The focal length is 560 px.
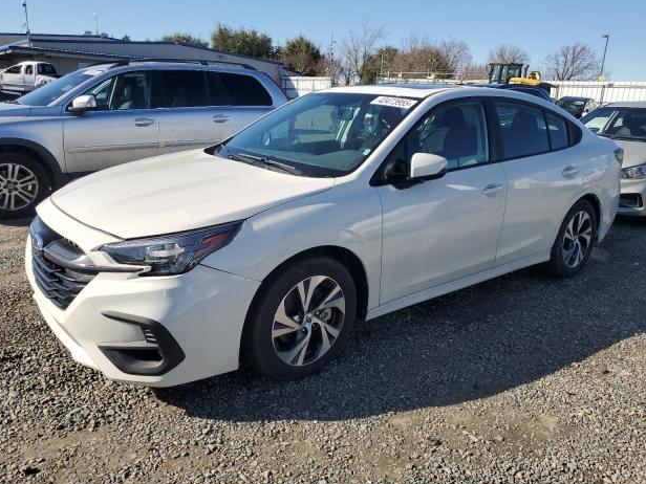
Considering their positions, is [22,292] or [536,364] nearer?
[536,364]

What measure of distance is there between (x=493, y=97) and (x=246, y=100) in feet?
14.4

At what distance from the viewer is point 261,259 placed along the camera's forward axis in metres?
2.85

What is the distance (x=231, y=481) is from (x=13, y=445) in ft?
3.50

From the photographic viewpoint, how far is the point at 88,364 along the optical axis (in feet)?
9.25

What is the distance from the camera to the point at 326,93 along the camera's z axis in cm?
448

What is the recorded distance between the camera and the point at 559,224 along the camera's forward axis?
4734mm

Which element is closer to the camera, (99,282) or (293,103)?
(99,282)

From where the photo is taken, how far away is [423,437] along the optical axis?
2.83 m

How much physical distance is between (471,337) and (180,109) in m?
5.09

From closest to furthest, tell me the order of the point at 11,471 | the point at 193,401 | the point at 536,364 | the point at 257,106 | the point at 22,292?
the point at 11,471 < the point at 193,401 < the point at 536,364 < the point at 22,292 < the point at 257,106

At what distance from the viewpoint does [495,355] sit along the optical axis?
368 cm

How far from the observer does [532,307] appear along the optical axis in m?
4.47

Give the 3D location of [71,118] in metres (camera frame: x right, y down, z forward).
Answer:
(-2.96, -1.45, 6.59)

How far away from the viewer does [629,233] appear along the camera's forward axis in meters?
6.99

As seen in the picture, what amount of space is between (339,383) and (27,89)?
27.2 metres

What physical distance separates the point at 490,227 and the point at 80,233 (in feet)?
8.97

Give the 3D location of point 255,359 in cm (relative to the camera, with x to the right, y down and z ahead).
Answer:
(-37, 64, 303)

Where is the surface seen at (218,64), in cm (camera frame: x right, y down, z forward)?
(-152, -258, 809)

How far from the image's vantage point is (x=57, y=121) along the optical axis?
6502mm

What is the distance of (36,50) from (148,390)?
3483cm

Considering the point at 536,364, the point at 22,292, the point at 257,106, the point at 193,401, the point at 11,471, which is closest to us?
the point at 11,471

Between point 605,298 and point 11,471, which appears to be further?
point 605,298
